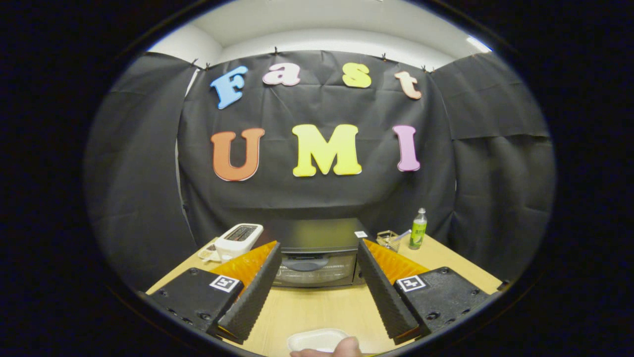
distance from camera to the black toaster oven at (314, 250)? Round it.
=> Its depth is about 0.35 m.
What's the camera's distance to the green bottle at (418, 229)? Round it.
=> Roughly 0.54 m from the viewpoint.
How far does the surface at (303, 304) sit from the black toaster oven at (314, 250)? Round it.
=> ~0.21 m
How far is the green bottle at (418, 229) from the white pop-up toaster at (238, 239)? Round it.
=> They're about 0.66 m apart.
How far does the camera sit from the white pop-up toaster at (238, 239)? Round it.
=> 0.44 m.
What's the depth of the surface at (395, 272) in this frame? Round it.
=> Roughly 0.08 m from the viewpoint.
